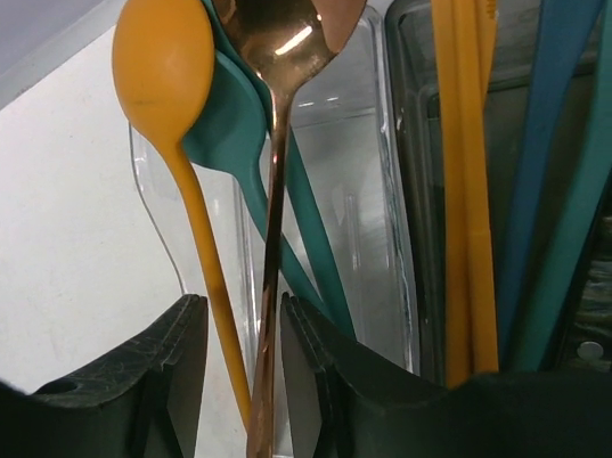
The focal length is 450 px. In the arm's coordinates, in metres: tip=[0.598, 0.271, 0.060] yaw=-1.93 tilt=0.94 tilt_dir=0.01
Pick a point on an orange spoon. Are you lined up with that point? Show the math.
Orange spoon: pixel (165, 57)
Going straight down, the gripper lands at: (283, 287)
Offset right in the picture ≈ -0.004 m
Offset up in the picture ≈ 0.068 m
Picture right, in the arm's axes = (cos(yaw), sin(yaw)) = (cos(-1.93), sin(-1.93)) = (-0.352, -0.936)
Picture up, in the arm's axes = (-sin(yaw), cos(yaw)) = (0.936, -0.352)
Move = offset right · picture right + offset up · picture up = -0.004 · (-0.352, -0.936) + 0.068 · (0.936, -0.352) = (0.065, -0.020) m
Target = tip + move = (0.598, 0.271) + (0.065, -0.020) = (0.663, 0.251) m
Length of the move = √(0.065² + (-0.020)²) = 0.068 m
Lined up (within 0.02 m)? 0.068 ≥ 0.02, so no
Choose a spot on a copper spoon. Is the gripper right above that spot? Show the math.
Copper spoon: pixel (272, 256)
Going straight down, the gripper lands at: (283, 287)
Offset right in the picture ≈ 0.016 m (measured in the arm's xy plane; from this camera angle, the point appears left of the landing spot)
Offset up in the picture ≈ 0.015 m
Picture right, in the arm's axes = (cos(yaw), sin(yaw)) = (cos(-1.93), sin(-1.93)) = (-0.352, -0.936)
Picture up, in the arm's axes = (-sin(yaw), cos(yaw)) = (0.936, -0.352)
Move = offset right · picture right + offset up · picture up = 0.016 · (-0.352, -0.936) + 0.015 · (0.936, -0.352) = (0.008, -0.020) m
Target = tip + move = (0.598, 0.271) + (0.008, -0.020) = (0.606, 0.251) m
Length of the move = √(0.008² + (-0.020)²) = 0.022 m
Lined up (within 0.02 m)? 0.022 ≥ 0.02, so no
